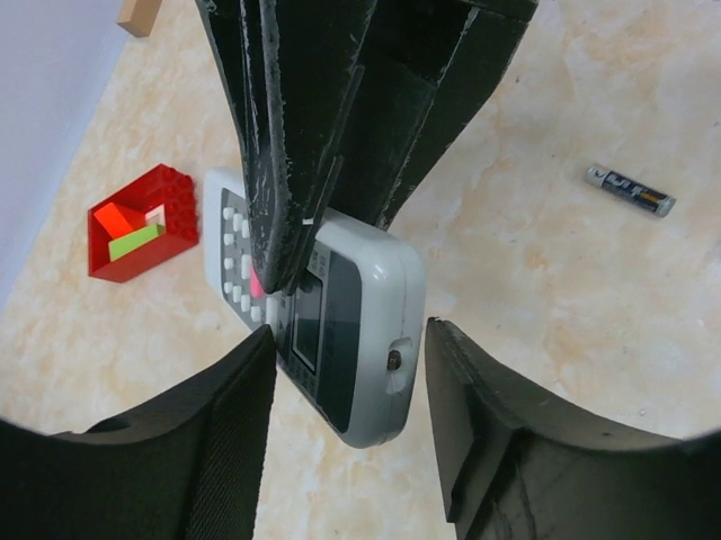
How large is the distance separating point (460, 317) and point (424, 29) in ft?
0.619

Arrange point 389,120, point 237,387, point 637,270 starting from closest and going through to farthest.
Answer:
point 237,387, point 389,120, point 637,270

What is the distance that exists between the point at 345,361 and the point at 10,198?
55.6cm

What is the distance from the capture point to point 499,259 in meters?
0.271

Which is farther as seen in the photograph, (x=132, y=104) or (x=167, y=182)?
(x=132, y=104)

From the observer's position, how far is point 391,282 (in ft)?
0.343

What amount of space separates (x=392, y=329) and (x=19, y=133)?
55.6 centimetres

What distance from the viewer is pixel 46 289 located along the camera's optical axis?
49.1 cm

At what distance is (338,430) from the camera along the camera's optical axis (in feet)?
0.396

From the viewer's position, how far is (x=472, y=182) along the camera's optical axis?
0.290 m

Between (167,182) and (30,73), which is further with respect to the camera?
(30,73)

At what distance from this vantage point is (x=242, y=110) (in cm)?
13.2

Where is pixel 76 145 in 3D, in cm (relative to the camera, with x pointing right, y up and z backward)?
(-31.3, 13.7, -53.0)

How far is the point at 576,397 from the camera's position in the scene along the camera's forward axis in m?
0.238

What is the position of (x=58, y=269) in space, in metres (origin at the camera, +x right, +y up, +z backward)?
(-0.308, 0.001, -0.490)

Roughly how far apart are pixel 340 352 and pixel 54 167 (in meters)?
0.551

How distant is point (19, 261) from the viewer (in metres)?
0.537

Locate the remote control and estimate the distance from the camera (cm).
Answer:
[367, 298], 10.6 cm
